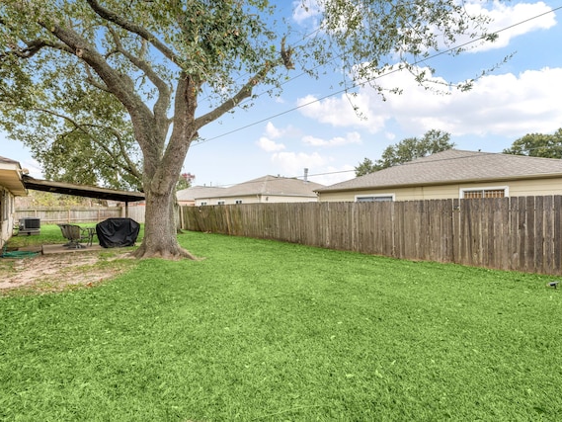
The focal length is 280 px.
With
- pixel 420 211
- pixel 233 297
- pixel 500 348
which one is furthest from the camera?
pixel 420 211

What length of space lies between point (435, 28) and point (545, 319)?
525cm

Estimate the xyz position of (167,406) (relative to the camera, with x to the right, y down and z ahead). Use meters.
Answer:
(-0.76, 1.31, 1.89)

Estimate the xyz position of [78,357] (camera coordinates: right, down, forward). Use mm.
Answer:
(-1827, 1319, 2534)

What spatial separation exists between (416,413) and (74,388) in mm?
2421

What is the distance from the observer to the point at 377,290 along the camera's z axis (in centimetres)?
465

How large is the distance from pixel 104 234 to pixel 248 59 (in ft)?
26.3

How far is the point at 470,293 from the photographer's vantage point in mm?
4519

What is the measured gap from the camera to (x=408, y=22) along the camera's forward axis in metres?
5.36

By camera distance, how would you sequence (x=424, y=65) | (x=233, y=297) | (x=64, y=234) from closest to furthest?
1. (x=233, y=297)
2. (x=424, y=65)
3. (x=64, y=234)

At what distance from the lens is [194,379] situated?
2.18 meters

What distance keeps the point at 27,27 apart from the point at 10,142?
32.5ft

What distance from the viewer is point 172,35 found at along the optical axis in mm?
5593

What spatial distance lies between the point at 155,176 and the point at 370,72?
19.4 ft

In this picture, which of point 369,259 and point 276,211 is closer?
point 369,259

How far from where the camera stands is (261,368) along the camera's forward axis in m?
2.35

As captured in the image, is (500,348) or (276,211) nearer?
(500,348)

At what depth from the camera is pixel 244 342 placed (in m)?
2.81

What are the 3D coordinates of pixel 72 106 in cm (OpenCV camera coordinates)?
(-857, -431, 1155)

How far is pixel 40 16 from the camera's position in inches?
217

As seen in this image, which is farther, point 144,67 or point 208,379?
point 144,67

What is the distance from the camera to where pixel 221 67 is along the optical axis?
5576 millimetres

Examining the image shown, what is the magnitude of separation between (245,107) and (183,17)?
10.0ft
